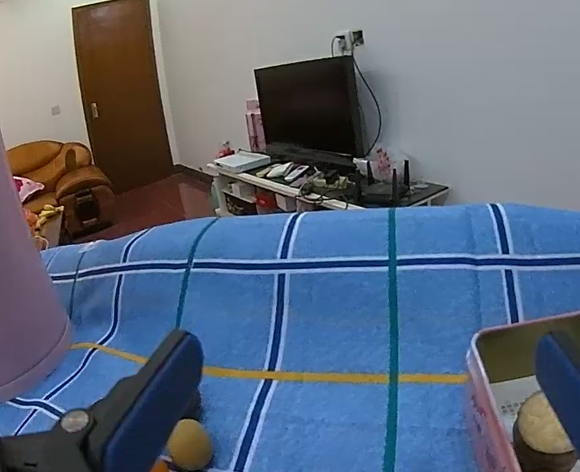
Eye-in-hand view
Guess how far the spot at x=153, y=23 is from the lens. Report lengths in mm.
3870 mm.
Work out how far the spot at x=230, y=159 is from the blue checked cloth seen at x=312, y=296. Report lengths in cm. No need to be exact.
220 cm.
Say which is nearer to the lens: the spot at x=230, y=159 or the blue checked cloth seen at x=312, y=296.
The blue checked cloth seen at x=312, y=296.
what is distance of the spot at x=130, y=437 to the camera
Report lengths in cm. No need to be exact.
7 cm.
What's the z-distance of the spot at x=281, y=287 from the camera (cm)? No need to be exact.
28 cm.
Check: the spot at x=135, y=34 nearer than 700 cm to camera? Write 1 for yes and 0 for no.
1
